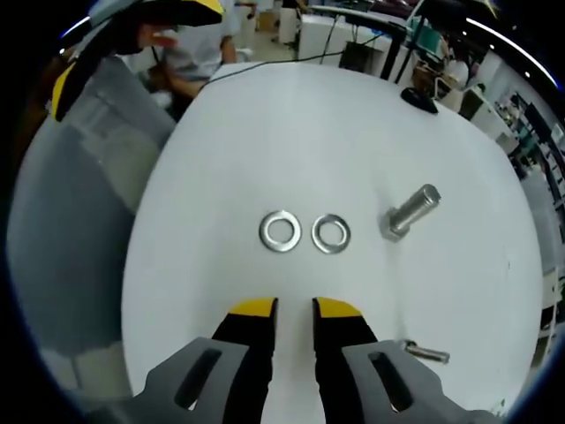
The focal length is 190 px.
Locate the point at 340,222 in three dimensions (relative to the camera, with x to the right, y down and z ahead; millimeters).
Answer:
(46, 5, 165)

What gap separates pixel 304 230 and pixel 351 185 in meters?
0.07

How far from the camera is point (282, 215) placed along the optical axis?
0.17 m

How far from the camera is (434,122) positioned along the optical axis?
0.28m

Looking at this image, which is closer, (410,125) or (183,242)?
(183,242)

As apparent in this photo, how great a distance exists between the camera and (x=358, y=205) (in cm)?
17.5

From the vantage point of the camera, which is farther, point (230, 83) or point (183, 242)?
point (230, 83)

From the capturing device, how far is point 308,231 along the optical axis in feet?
0.53

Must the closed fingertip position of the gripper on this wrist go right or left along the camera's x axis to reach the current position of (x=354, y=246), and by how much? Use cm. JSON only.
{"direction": "right", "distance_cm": 5.4}

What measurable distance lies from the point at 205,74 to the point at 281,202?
0.80m

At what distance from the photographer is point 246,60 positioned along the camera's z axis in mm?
758

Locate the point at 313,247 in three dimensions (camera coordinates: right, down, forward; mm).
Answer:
(21, 27, 155)

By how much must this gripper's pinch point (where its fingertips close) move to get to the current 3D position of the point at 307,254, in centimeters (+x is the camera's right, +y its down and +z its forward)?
(1.2, -3.0, 2.7)

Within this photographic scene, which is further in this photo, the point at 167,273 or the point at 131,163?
the point at 131,163

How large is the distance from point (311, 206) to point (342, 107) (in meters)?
0.19

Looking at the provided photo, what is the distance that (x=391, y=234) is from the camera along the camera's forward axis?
15.3 centimetres

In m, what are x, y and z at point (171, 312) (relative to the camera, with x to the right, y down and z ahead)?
(-0.101, 0.083, 0.123)

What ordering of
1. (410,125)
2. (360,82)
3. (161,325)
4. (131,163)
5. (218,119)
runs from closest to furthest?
1. (161,325)
2. (131,163)
3. (218,119)
4. (410,125)
5. (360,82)

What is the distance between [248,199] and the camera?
17.1cm

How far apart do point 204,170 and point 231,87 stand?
19.9cm

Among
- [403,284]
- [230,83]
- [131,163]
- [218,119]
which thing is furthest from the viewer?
[230,83]

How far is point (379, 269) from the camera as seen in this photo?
0.488ft

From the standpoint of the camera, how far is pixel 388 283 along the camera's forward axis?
0.14 metres

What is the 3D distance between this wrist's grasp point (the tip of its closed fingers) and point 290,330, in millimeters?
27

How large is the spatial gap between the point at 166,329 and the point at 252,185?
0.16 metres

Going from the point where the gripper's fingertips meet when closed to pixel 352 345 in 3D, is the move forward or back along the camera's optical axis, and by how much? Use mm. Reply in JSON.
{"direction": "back", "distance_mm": 65}

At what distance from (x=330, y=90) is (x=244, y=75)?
0.573 ft
